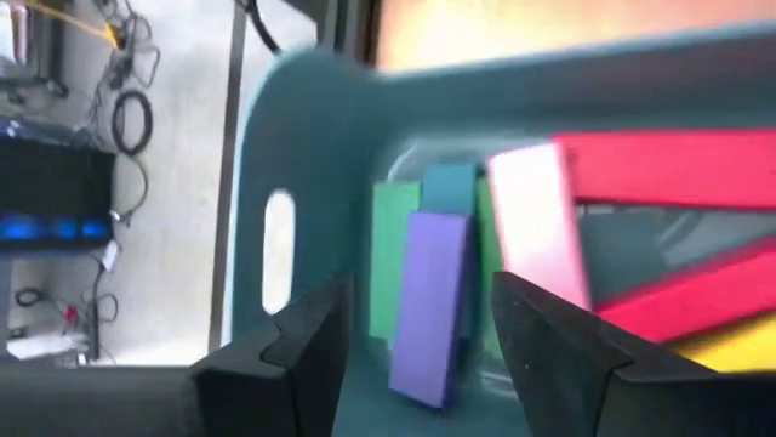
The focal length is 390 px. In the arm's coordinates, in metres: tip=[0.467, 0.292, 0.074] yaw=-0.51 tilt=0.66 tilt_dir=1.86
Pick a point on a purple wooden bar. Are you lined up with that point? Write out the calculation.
Purple wooden bar: at (432, 302)
Going straight down, the gripper lands at: (470, 284)
Gap right in the image ≈ -0.014 m
Gap up in the image ≈ -0.008 m
Image right, in the arm's axes = (cos(yaw), sin(yaw)) = (cos(-0.51), sin(-0.51)) = (0.873, -0.488)
Image up, in the arm's axes = (-sin(yaw), cos(yaw)) = (0.488, 0.873)
Move = gap right · image right + gap up · image up = -0.014 · (0.873, -0.488) + (-0.008) · (0.488, 0.873) = (-0.016, 0.000) m
Goal = tip + move = (0.467, 0.292) + (-0.016, 0.000) = (0.451, 0.292) m
Distance to move = √((-0.016)² + 0.000²) = 0.016 m
Lined up (within 0.02 m)? 0.016 < 0.02, so yes
